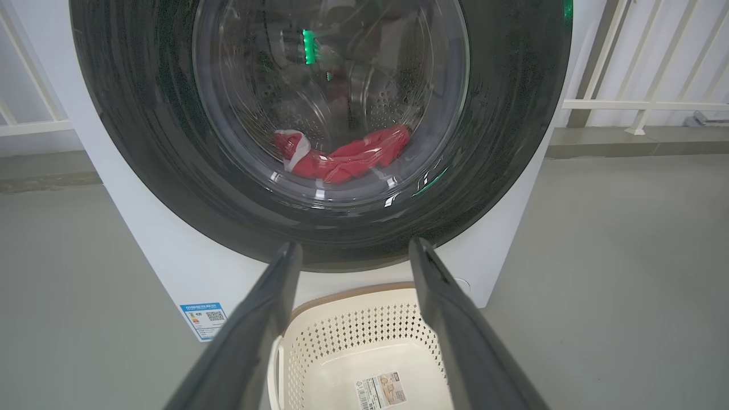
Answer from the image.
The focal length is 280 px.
<question>The door at (142,113) is how far from the camera? [metres]</question>
<answer>approximately 0.269 m</answer>
<question>What's the as-the-crow-flies distance from the clothes at (342,159) to the door at (142,113)? [metres]</question>
<answer>approximately 0.250 m</answer>
<question>What is the distance between the camera and the point at (471,237)? [metres]</question>
<answer>approximately 0.455 m</answer>
<question>I need to know: is the clothes at (342,159) nearer the camera than the point at (597,348) is?</question>
<answer>yes</answer>
<question>How far does the camera sit from the point at (609,295)? [metres]</question>
<answer>approximately 0.606 m</answer>
